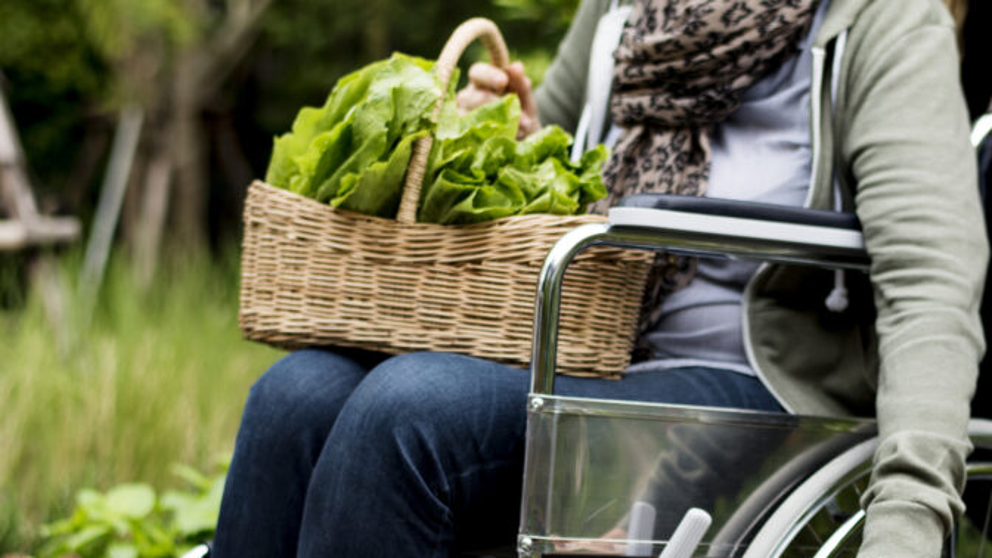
How far is the leafy greens in basket located at 458,160 away from the wheelchair located at 780,552? Use a full sentence.

The direct distance between the leafy greens in basket located at 458,160 and the wheelchair located at 780,552 works out to 1.6 feet.

How far is pixel 328,214 away from the wicker basket located at 431,272? Use a full sentence.

The direct distance between pixel 328,214 and the wicker basket located at 431,272 works out to 0.4 feet.

How far is pixel 724,332 away from pixel 303,233? Use a full sentence.

The direct distance between pixel 724,332 and pixel 303,233 works out to 1.4 feet.

So is the wicker basket located at 431,272 further from the camera than 10 feet, would you say? Return a boolean.

False

Is pixel 921,109 at less than 3.8 feet from the camera? Return a boolean.

False

What's the depth of the leafy greens in basket located at 458,160 in this frame? Use a full sentence.

The leafy greens in basket located at 458,160 appears at a camera distance of 7.0 feet.

For this image, determine the depth of the wheelchair. Use a full sentence.

The depth of the wheelchair is 6.8 feet.

distance camera pixel 724,332
Use a full sentence.

The range from the camera to pixel 724,332 is 7.6 feet.

